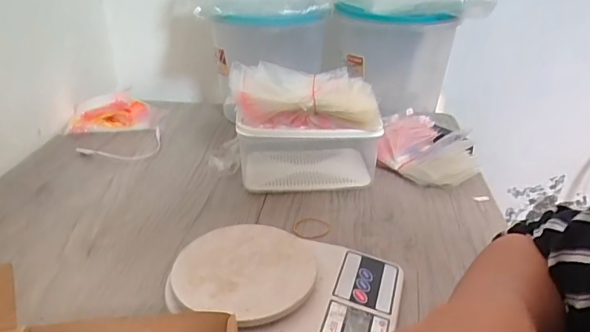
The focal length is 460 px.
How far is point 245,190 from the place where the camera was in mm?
613

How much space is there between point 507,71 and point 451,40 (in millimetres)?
202

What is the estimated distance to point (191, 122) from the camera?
823mm

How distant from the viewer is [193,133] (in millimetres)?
786

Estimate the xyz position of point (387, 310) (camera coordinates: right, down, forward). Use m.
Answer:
(0.084, 0.132, 0.424)

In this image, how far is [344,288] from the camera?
0.441 metres

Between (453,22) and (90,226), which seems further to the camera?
(453,22)

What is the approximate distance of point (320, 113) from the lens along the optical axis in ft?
1.795

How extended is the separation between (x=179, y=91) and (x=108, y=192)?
0.397 meters

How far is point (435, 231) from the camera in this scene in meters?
0.553

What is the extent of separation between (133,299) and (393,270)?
0.851ft

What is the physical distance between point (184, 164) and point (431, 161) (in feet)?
1.149

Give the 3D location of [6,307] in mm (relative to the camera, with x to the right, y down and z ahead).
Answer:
(-218, 107, 351)

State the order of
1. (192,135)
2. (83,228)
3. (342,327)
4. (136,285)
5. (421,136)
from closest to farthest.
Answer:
(342,327) < (136,285) < (83,228) < (421,136) < (192,135)

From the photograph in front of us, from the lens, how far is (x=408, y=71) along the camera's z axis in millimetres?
787

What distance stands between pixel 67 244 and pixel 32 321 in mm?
116

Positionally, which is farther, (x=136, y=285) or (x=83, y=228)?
(x=83, y=228)

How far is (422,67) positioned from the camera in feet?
2.610

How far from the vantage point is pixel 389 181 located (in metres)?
0.649

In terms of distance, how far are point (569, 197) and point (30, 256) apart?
104.7 centimetres

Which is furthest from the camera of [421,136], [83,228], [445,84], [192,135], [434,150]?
[445,84]

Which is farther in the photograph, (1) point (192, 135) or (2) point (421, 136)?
(1) point (192, 135)

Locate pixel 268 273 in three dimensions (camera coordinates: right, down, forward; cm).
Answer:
(-2.4, 10.0, 43.2)
